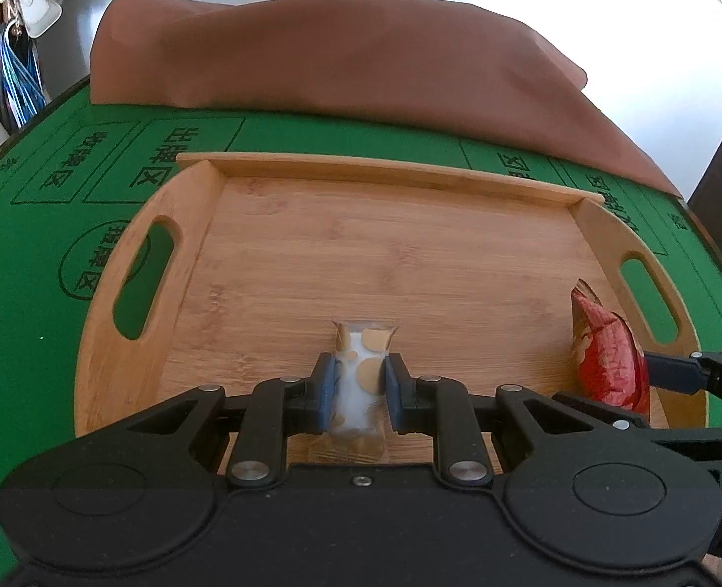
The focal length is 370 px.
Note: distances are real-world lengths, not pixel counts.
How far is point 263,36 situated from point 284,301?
1.061ft

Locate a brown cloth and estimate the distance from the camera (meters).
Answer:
[364, 59], 0.358 meters

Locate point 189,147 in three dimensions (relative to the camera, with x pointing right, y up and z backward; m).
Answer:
(-0.166, 0.140, -0.314)

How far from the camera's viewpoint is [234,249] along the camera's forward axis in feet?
0.725

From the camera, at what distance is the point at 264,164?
0.262 m

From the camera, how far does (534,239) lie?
263mm

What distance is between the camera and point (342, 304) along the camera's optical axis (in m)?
0.205

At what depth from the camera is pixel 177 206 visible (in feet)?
0.695

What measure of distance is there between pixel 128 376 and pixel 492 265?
224mm

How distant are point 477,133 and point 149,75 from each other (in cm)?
39.2

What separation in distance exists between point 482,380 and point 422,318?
4.8cm

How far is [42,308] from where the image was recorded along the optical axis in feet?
0.600

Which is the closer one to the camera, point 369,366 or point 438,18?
point 369,366

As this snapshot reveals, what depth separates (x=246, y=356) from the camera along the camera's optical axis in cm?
17.8

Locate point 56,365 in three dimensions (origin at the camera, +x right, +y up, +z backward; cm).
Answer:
(-18.0, -4.5, -16.3)

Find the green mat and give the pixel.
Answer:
[25, 308]

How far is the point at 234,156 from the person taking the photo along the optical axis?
258 millimetres

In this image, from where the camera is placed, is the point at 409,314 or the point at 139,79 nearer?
the point at 409,314

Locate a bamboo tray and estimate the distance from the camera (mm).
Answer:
[389, 238], 243 mm

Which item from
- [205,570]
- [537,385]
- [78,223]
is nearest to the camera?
[205,570]
